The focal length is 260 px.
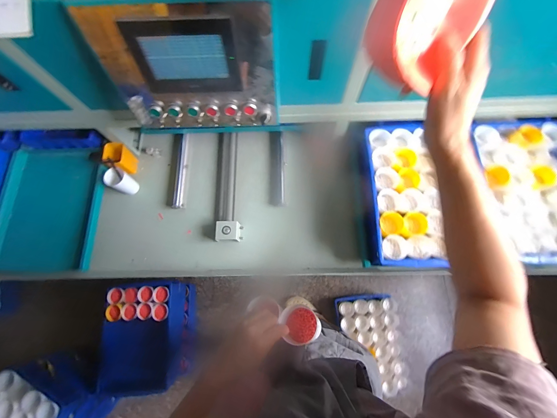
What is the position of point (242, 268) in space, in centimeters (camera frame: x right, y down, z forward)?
(-11.8, 19.6, 86.8)

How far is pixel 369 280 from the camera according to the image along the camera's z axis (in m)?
1.36

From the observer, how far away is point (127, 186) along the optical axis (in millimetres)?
889

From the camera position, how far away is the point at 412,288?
1304 millimetres

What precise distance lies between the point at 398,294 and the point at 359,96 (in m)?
1.05

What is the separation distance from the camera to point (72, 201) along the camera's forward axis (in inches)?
37.63

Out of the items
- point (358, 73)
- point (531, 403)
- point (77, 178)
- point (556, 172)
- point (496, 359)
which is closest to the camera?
point (531, 403)

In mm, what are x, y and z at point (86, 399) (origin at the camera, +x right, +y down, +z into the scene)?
(-793, 785, 1090)

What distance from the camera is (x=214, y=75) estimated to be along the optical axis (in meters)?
0.55

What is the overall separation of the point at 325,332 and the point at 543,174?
77.3 centimetres

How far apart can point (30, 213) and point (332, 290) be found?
1.31 m

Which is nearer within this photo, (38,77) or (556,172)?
(38,77)

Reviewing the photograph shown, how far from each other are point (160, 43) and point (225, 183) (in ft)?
1.58

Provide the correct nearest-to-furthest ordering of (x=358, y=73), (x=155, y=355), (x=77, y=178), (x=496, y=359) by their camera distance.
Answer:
(x=496, y=359) < (x=358, y=73) < (x=77, y=178) < (x=155, y=355)

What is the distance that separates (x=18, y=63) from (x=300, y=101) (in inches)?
25.88

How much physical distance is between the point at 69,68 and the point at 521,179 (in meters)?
1.24

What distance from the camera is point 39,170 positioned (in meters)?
0.93

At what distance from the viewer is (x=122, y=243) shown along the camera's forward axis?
89.3 centimetres

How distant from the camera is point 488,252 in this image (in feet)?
1.02

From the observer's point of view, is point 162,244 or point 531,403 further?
point 162,244

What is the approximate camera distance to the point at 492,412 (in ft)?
0.63

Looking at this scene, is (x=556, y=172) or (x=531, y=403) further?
(x=556, y=172)

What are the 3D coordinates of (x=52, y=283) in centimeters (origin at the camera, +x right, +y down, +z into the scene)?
(-125.4, 41.5, 146.3)
